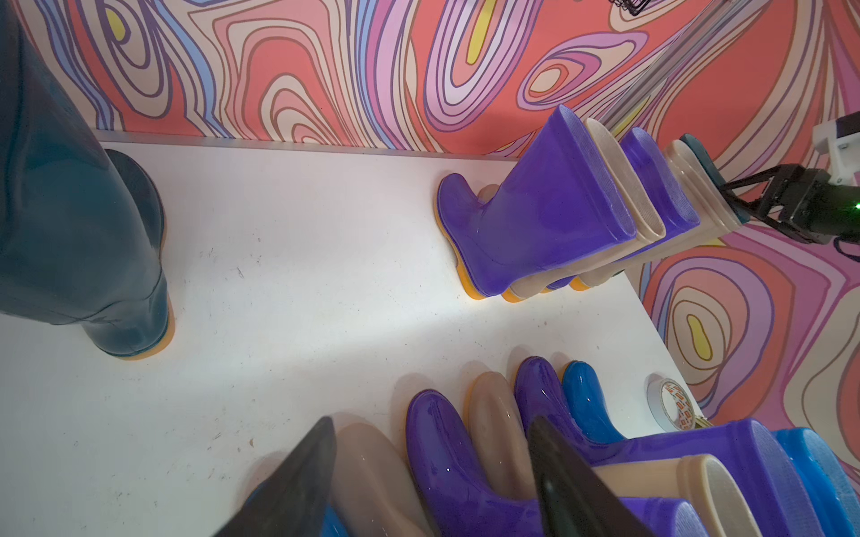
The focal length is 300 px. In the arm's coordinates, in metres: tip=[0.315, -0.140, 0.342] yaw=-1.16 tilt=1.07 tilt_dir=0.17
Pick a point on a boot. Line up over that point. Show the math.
Boot: at (553, 217)
Spot straight below the gripper: (320, 454)
Offset right in the image ≈ 0.212 m
Offset up in the image ≈ 0.235 m
Image right, in the arm's axes = (cos(yaw), sin(yaw)) = (cos(-1.16), sin(-1.16)) = (0.399, -0.917)
Image up, in the arm's axes = (-sin(yaw), cos(yaw)) = (0.917, 0.399)
Move = offset right · image right + offset up · image up = 0.212 · (0.399, -0.917) + 0.235 · (0.917, 0.399) = (0.300, -0.101) m
Target = tip + move = (0.315, -0.140) + (0.300, -0.101) = (0.615, -0.241) m
Length of the move = √(0.300² + (-0.101)²) = 0.317 m
Lined up before the move (within 0.02 m)? 0.317 ≥ 0.02, so no
